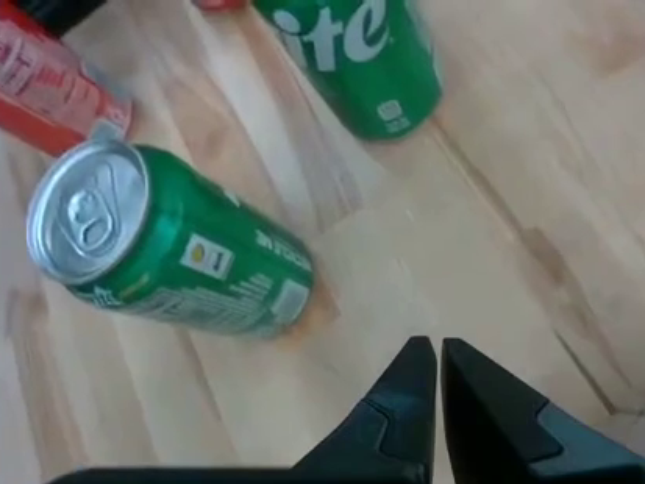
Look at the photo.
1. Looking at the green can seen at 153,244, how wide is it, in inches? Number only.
2.4
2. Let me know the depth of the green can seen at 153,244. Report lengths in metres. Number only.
0.173
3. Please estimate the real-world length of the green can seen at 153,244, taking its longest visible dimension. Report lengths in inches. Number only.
4.9
